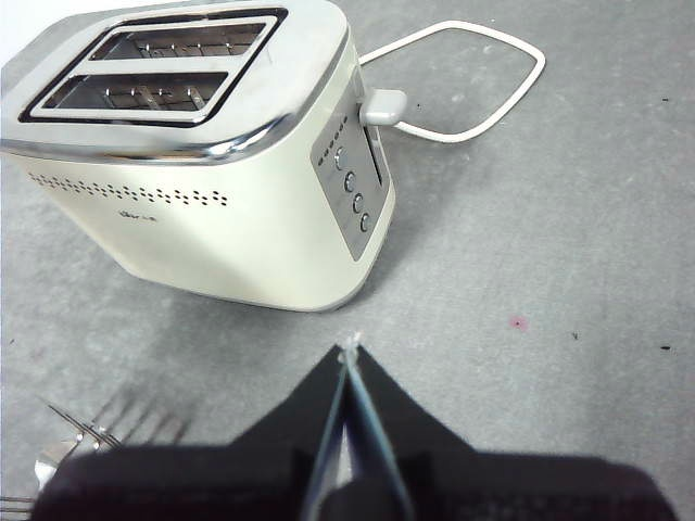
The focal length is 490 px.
Viewed from the camera, which direction does the button at pixel <358, 203> move if it trades places with the toaster at pixel <203, 136>: left or right?
[1] left
[2] right
Answer: 1
In a mirrored, selfie-style preview of this shot, which way from the toaster at pixel <203, 136> is the button at pixel <358, 203>: left or right?
[1] right
[2] left
Answer: 2
